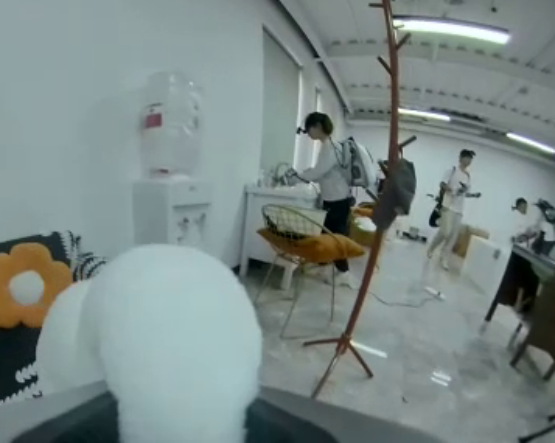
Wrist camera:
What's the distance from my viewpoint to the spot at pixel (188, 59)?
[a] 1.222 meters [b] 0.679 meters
[a]
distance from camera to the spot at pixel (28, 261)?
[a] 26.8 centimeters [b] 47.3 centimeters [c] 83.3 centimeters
[b]
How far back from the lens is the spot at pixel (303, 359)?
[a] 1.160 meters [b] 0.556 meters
[a]
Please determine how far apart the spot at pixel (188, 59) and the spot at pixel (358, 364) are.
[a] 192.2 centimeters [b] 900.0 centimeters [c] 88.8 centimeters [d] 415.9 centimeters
[a]
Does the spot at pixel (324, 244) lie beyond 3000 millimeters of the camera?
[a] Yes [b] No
[b]
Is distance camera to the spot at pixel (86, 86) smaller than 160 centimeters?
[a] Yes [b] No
[a]
